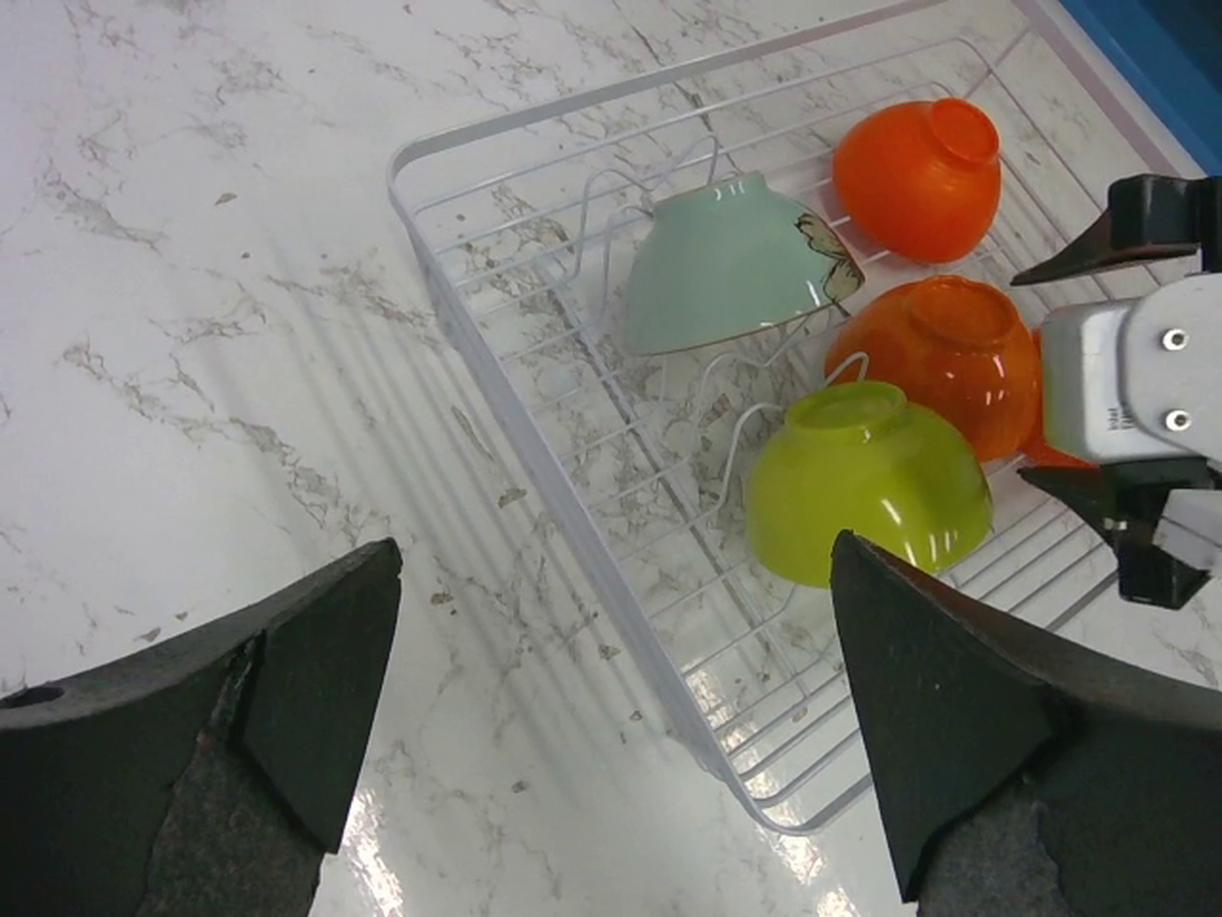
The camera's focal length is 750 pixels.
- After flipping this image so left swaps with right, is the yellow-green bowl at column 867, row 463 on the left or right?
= left
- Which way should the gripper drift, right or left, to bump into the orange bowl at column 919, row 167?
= right
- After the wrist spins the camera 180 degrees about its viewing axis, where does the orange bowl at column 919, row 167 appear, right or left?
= left
